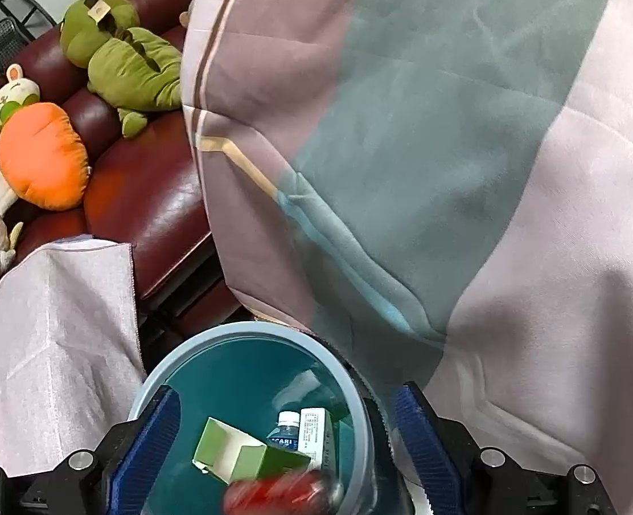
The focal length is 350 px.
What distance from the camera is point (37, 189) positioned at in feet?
2.128

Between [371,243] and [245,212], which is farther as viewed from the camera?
[245,212]

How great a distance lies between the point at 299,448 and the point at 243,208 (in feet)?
0.981

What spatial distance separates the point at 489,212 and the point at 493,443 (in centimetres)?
11.6

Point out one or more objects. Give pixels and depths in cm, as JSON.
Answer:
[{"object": "sofa", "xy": [146, 199], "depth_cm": 55.7}]

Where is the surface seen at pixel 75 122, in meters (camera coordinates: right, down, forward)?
(-0.636, -0.391, 0.738)

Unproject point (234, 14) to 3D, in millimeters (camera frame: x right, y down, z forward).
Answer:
(-63, -209, 240)

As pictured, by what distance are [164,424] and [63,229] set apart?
30.13 inches

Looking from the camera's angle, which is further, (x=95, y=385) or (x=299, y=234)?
(x=95, y=385)

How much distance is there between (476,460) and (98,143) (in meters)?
1.019

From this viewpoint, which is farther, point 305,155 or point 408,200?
point 305,155

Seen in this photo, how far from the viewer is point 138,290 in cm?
51.2

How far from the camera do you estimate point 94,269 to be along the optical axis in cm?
47.2

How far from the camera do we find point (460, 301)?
0.419ft

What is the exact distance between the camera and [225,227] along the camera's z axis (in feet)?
1.198

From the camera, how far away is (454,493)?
6.3 centimetres

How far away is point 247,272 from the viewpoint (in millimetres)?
389

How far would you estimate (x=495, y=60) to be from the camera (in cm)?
11.0
